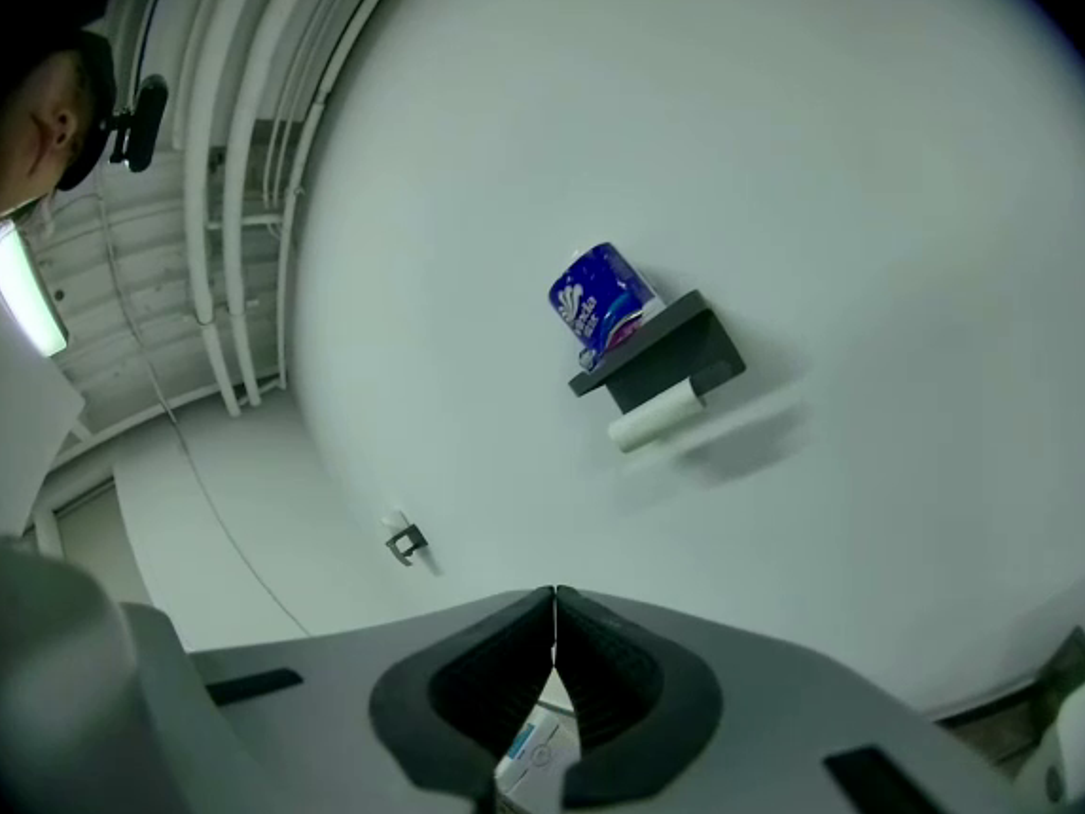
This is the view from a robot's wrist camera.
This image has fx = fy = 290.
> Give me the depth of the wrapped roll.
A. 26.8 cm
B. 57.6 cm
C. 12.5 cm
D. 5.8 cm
A.
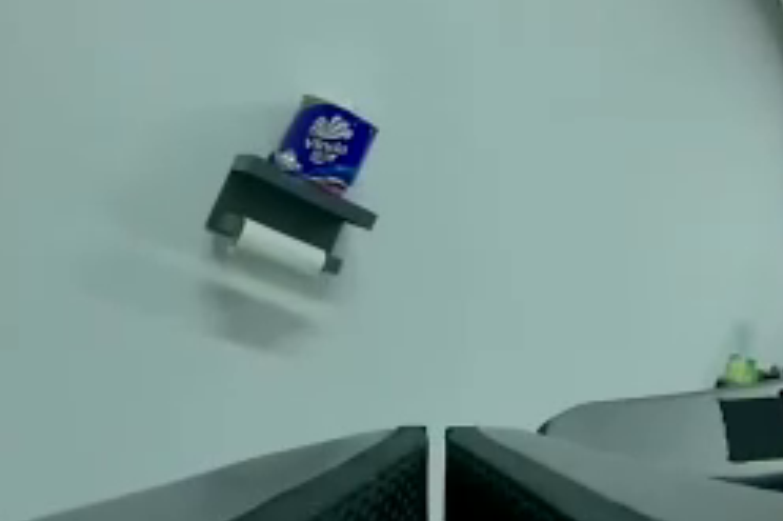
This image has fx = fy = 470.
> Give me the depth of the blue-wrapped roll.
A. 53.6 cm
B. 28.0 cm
A.
